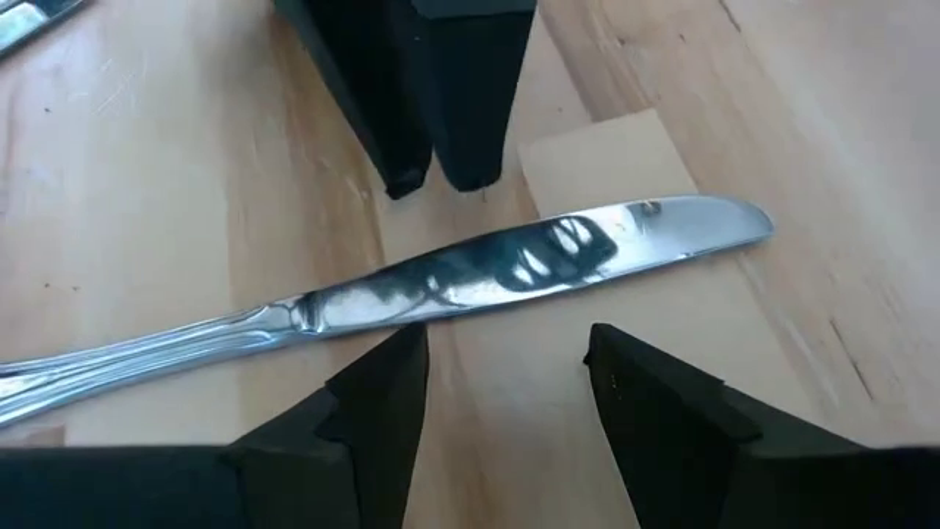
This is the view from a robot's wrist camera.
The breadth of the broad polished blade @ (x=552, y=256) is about 1.9 centimetres.
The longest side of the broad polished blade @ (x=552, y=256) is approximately 12.0 centimetres.
